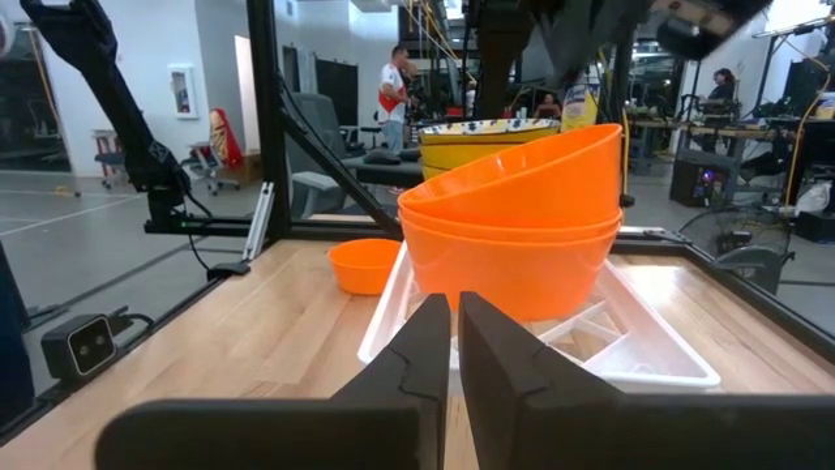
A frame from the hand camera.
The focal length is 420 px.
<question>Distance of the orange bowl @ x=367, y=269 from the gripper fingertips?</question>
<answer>44.7 cm.</answer>
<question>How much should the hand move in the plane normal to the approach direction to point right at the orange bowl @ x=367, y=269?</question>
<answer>Left: 7.2 cm, then down: 17.6 cm.</answer>
